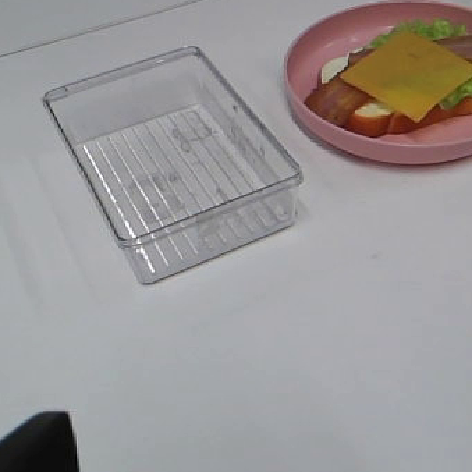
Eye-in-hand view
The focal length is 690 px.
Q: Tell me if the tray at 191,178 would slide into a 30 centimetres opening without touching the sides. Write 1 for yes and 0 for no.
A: 1
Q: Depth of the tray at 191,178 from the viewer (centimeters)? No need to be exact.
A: 54 centimetres
